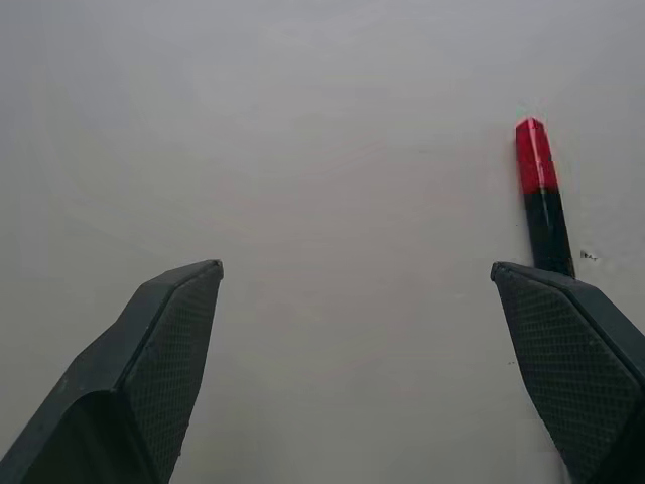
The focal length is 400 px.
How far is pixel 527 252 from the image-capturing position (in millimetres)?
142

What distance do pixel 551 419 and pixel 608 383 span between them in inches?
0.82

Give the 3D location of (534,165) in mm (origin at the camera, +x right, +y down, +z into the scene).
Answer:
(80, -29, 149)

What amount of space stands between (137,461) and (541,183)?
14.9 centimetres

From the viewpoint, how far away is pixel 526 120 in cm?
15.7

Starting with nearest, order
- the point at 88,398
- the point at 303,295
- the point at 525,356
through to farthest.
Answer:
the point at 88,398
the point at 525,356
the point at 303,295

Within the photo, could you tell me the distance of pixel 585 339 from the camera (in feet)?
0.215

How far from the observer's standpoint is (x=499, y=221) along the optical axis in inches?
5.82

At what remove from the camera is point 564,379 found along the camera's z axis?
71mm

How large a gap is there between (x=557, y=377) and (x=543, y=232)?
80 mm

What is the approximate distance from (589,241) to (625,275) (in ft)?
0.053

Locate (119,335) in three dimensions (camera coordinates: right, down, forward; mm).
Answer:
(-33, 15, 64)

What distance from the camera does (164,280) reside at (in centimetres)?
7.9

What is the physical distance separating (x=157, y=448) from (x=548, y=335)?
2.90 inches

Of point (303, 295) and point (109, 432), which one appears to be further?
point (303, 295)

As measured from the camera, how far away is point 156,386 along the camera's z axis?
6.4 centimetres

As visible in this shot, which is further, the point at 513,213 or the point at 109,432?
the point at 513,213

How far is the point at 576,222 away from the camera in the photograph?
5.69 inches

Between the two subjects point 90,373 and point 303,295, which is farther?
point 303,295

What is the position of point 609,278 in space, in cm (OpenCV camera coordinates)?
(10.0, 1.2, 13.7)

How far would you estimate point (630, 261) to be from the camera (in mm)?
139

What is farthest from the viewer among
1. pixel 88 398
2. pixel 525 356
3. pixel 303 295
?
pixel 303 295
